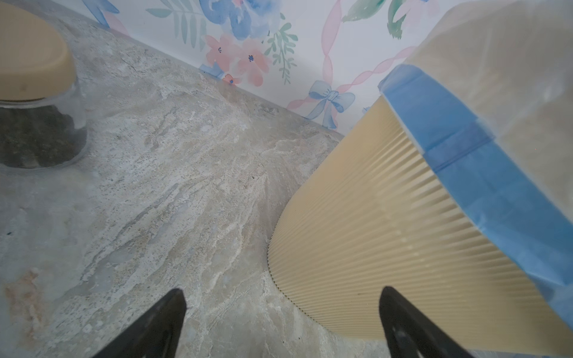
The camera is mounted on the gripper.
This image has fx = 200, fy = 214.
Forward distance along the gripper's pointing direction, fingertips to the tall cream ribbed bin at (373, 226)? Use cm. 6.0 cm
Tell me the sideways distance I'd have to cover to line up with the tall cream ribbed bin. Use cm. right by 6.9 cm
